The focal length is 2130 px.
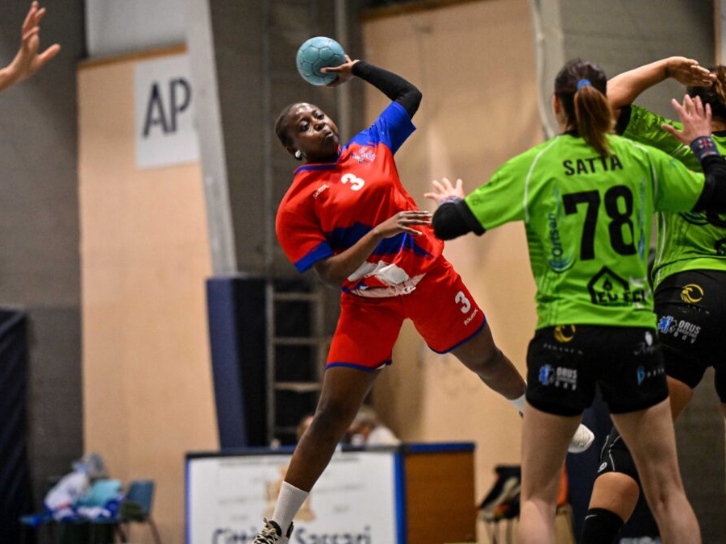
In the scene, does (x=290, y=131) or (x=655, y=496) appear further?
(x=290, y=131)

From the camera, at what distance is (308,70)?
10.1 m

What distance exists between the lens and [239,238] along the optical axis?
21894 millimetres

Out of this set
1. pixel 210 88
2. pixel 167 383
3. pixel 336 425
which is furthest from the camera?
pixel 167 383

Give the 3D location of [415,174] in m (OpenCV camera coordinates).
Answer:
(0.56, -1.04, 22.59)

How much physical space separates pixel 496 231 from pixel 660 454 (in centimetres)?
1412

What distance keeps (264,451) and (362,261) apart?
9057mm

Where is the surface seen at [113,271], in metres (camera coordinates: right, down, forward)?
(-3.14, -0.01, 26.77)

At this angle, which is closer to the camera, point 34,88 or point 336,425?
point 336,425

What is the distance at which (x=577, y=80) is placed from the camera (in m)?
7.36

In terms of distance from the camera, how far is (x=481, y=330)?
990cm

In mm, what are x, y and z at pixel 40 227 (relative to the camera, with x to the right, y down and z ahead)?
(-3982, -548, 26307)

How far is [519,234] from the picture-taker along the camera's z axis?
69.0 ft

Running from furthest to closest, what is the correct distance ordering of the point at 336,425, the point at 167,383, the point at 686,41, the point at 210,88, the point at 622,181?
the point at 167,383
the point at 210,88
the point at 686,41
the point at 336,425
the point at 622,181

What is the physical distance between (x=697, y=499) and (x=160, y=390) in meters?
12.3

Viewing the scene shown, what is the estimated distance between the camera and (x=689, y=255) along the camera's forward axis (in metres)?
9.07

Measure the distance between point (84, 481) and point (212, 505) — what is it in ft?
19.9

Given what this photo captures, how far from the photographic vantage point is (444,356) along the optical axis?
22.0 metres

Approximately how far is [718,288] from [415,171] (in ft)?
45.6

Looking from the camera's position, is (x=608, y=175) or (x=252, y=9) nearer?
(x=608, y=175)

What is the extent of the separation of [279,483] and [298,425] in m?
4.85

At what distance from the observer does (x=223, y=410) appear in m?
21.8

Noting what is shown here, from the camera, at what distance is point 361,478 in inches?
665
